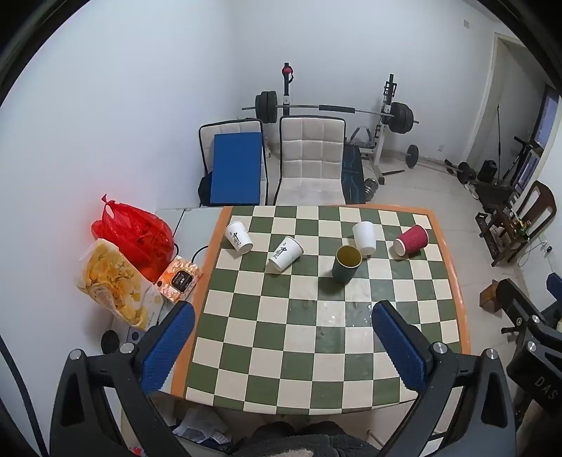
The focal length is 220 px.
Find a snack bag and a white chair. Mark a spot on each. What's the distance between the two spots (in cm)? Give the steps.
Snack bag: at (114, 281), depth ≈ 37.1 cm
White chair: at (311, 158), depth ≈ 122.7 cm
Gap in the image plane ≈ 80.5 cm
Depth gap = 122.7 - 37.1 = 85.6 cm
Total distance = sqrt(gap in the image plane^2 + depth gap^2) = sqrt(80.5^2 + 85.6^2) = 117.5 cm
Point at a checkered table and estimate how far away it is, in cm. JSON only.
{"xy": [299, 352], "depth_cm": 46.0}
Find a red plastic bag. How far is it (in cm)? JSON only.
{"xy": [135, 234], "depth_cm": 50.4}
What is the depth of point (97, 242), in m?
0.330
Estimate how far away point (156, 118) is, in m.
0.762
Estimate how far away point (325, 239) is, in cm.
66.0
